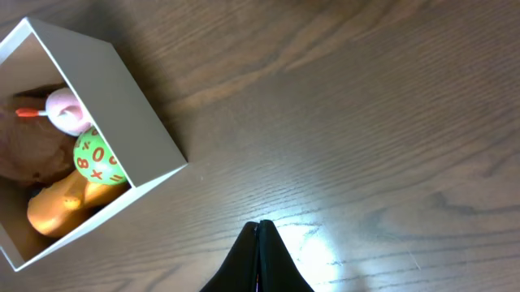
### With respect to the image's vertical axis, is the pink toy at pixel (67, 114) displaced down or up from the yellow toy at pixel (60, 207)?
Up

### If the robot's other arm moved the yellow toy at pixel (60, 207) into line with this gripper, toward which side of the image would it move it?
Right

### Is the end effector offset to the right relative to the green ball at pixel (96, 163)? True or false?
True

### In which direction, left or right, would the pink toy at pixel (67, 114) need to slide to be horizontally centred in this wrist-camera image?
Right

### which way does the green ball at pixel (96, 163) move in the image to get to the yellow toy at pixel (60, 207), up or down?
Down

